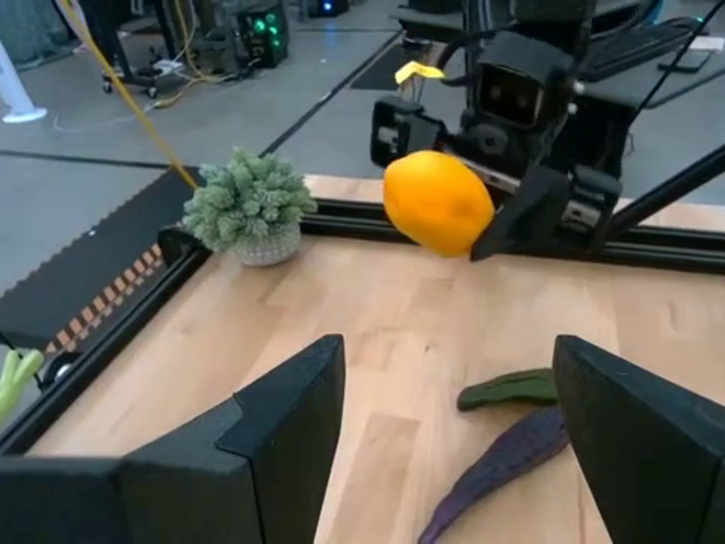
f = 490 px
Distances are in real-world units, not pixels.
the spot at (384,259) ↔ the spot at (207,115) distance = 3.491 m.
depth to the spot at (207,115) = 3.746 m.
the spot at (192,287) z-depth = 0.652 m.
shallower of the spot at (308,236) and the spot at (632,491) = The spot at (632,491).
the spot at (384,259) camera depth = 0.664 m.
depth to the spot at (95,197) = 2.820 m.
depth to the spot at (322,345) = 0.102 m.
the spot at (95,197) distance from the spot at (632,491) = 3.165 m.
